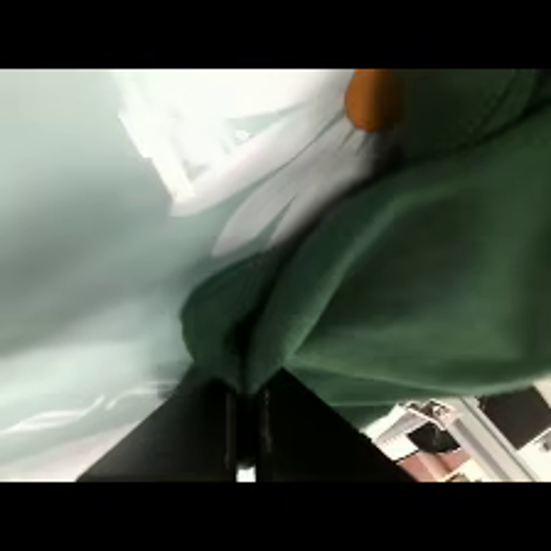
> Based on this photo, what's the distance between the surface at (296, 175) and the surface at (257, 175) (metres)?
about 0.012 meters
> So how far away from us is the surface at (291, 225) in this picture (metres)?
about 0.153 meters
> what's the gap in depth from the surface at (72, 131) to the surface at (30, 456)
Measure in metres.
about 0.079 meters
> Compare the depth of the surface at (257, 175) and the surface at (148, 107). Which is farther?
the surface at (257, 175)
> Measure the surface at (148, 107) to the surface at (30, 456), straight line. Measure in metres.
about 0.119 meters
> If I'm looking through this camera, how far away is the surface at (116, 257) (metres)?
about 0.124 meters
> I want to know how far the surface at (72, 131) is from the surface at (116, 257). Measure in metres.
about 0.036 meters
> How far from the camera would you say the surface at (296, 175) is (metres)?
about 0.138 meters
